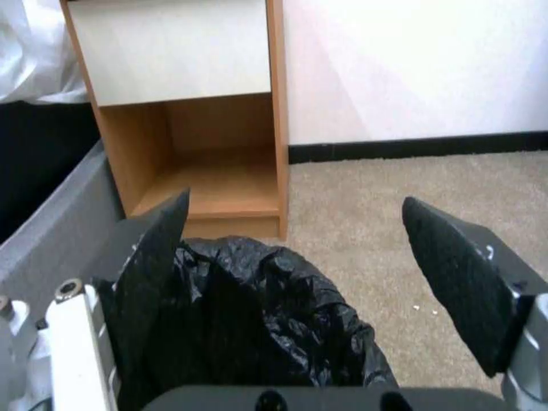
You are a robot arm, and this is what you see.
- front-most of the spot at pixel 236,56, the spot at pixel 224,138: the spot at pixel 236,56
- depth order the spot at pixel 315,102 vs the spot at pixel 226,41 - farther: the spot at pixel 315,102
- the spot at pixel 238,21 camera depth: 492 mm
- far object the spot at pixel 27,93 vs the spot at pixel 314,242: the spot at pixel 314,242
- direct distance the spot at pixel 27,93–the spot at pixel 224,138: 517 mm
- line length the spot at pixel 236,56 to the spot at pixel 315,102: 404 mm
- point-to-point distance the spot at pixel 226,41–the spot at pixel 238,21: 35 mm
